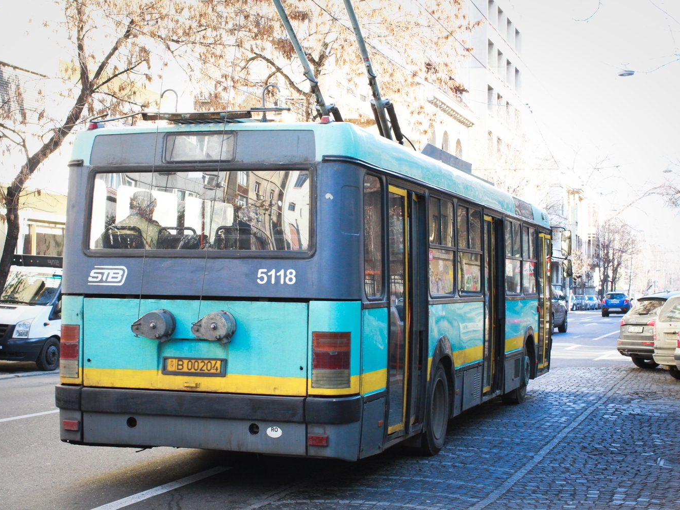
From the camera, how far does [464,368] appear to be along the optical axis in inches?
362

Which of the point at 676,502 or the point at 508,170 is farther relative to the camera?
the point at 508,170

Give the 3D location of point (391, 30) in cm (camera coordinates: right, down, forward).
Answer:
(141, -620, 2300)

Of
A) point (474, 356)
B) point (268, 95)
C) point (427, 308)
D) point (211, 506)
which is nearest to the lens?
point (211, 506)

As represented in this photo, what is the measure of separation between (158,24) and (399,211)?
12.3 m

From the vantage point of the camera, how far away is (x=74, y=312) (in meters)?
6.62

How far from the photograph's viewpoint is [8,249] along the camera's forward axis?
1643 centimetres

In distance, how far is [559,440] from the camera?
932 cm

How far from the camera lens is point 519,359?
11830 mm

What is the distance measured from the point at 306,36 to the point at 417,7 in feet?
35.3

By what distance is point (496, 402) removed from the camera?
1280cm

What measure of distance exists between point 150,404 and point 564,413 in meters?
7.01

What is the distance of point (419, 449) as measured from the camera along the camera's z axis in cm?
813

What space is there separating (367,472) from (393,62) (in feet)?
56.0

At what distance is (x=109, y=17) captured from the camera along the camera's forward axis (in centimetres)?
1673

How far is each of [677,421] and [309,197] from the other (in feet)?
23.7

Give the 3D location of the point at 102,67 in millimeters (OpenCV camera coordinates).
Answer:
(-4767, -3761, 16777)

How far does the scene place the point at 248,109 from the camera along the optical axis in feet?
21.0

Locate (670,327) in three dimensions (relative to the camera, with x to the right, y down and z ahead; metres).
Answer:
(6.36, 1.40, 15.92)

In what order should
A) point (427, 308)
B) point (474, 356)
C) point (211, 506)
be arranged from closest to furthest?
point (211, 506) → point (427, 308) → point (474, 356)

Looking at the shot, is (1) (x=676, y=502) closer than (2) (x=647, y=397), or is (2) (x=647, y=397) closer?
(1) (x=676, y=502)

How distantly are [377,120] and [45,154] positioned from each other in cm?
906

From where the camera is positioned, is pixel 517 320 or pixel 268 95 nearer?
pixel 517 320
